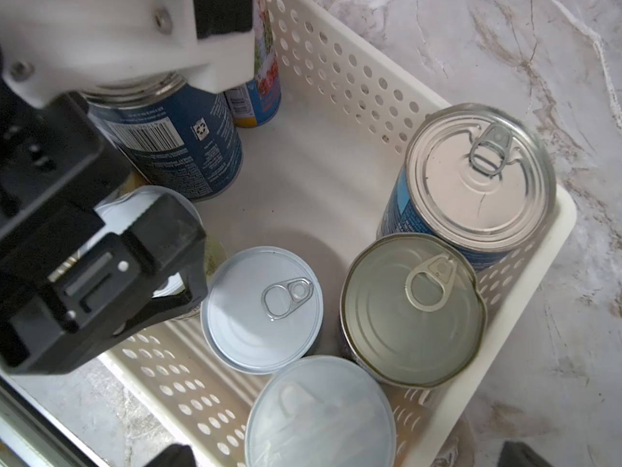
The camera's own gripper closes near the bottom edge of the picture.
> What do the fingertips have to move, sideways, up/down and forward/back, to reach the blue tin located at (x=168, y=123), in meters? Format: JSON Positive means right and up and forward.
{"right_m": -0.113, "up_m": 0.077, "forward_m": 0.153}
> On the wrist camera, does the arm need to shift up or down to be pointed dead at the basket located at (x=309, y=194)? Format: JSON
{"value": "up"}
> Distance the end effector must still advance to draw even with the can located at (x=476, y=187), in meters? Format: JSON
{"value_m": 0.122}
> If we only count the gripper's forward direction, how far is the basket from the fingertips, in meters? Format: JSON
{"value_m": 0.225}
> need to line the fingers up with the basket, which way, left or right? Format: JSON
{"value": "left"}
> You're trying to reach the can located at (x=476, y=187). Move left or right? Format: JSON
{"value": "right"}
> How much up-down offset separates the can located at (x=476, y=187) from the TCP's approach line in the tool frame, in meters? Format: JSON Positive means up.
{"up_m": 0.047}
